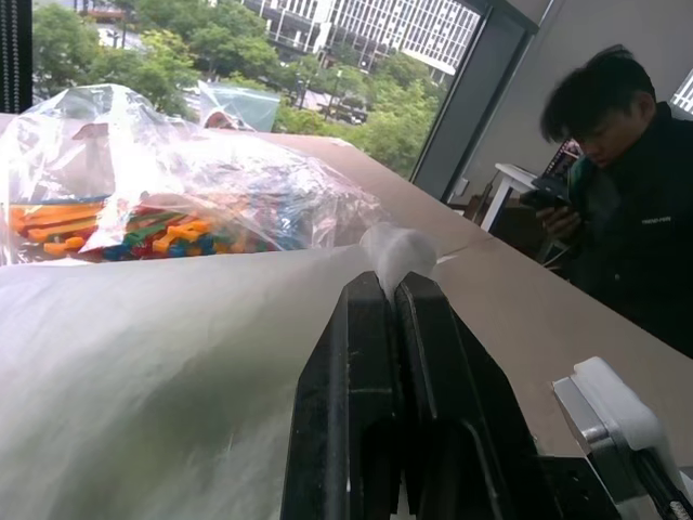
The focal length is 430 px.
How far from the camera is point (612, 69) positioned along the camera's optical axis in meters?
0.883

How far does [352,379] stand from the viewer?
0.061 m

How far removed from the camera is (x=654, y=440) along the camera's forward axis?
12.8 centimetres

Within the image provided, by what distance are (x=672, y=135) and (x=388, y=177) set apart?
59.6 cm

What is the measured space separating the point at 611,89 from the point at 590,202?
23.6cm

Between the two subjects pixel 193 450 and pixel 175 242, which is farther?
pixel 175 242

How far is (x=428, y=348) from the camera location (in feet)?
0.216

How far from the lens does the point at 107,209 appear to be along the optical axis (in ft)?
0.899

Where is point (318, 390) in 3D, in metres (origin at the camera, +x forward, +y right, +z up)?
(0.062, -0.004, -0.018)

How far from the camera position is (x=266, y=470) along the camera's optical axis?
7.5 cm

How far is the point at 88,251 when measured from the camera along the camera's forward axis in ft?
0.845

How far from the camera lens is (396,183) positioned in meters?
0.889

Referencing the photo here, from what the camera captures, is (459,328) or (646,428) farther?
(646,428)

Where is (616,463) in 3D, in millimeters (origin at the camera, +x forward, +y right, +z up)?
(131, 83, -62)

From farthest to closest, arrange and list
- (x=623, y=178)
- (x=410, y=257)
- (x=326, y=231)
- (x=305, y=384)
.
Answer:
(x=623, y=178) → (x=326, y=231) → (x=410, y=257) → (x=305, y=384)

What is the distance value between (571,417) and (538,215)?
925 mm

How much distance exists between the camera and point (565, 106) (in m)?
0.923

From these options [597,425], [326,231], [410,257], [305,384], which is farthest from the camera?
[326,231]

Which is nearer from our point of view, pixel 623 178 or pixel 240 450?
pixel 240 450

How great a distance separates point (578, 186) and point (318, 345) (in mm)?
1062

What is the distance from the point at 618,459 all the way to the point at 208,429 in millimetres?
125

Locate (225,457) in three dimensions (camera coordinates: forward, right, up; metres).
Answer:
(0.074, -0.021, -0.034)
